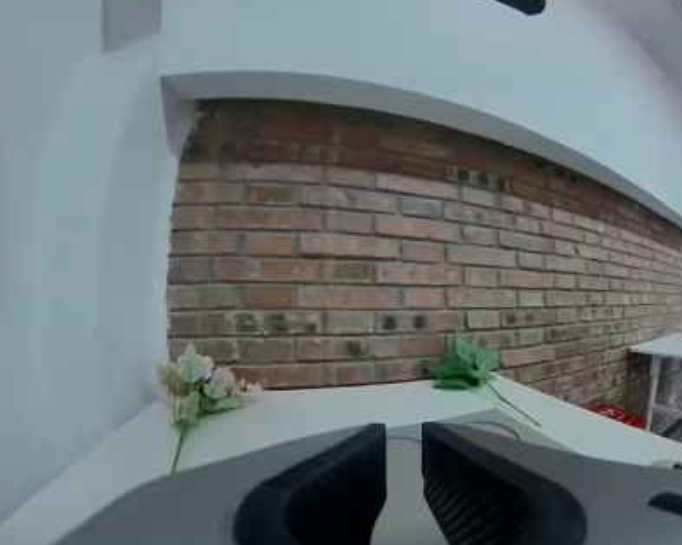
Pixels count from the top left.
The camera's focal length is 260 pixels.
(1) Check if the surface at x=309, y=450 is closer to camera than the surface at x=601, y=382. Yes or no?
Solution: Yes
(2) Distance of the surface at x=431, y=233 from the lens? Roughly is fine.
Solution: Roughly 644 mm
(3) how far away is the surface at x=191, y=129 from the camera in this shot
Roughly is fine.
Solution: Roughly 615 mm
(4) If I'm looking through this camera, how far away is the surface at x=410, y=483? Roughly is fine.
Solution: Roughly 176 mm
(5) distance from camera to the surface at x=177, y=431? Roughly is fine.
Solution: Roughly 348 mm
(6) From the camera, how far is the surface at x=601, y=275? Roughly is fine.
Solution: Roughly 699 mm
